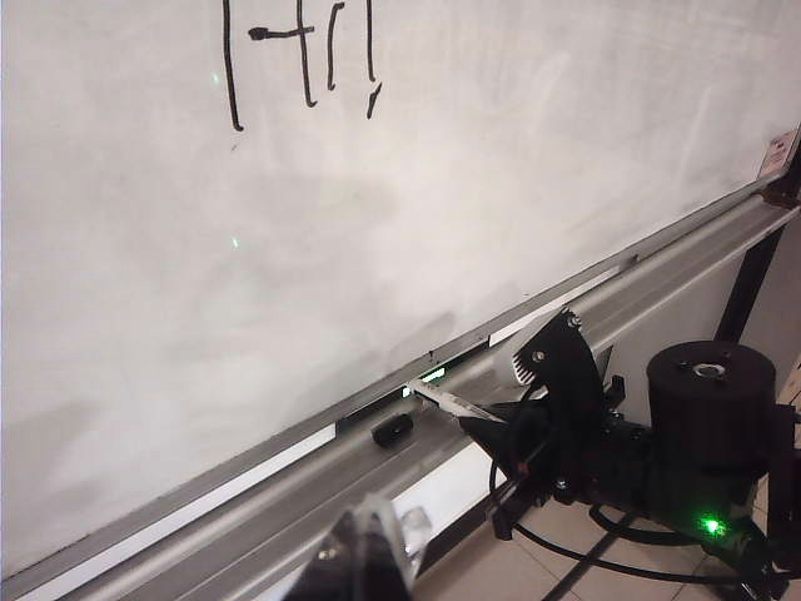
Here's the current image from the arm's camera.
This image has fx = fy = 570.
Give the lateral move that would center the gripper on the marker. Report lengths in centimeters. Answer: right: 3.3 centimeters
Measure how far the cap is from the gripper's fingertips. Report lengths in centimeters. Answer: 37.8 centimeters
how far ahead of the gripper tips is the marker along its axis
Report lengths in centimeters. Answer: 31.1 centimeters
